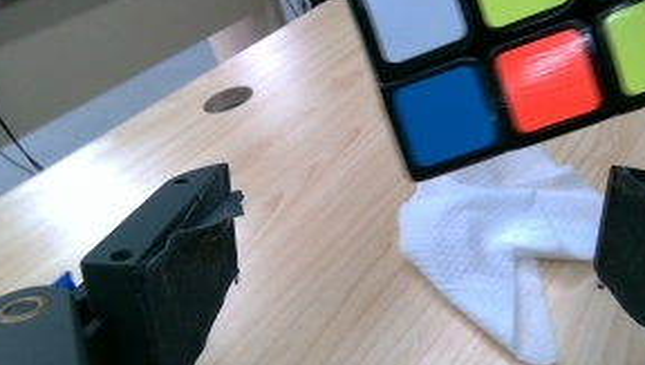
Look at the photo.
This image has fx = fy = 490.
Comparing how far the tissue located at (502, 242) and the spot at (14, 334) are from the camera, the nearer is the spot at (14, 334).
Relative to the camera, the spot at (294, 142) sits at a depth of 0.38 meters.
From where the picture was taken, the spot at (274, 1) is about 1.90 meters away.
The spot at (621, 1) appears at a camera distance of 0.09 meters.
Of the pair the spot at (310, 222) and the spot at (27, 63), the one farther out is the spot at (27, 63).
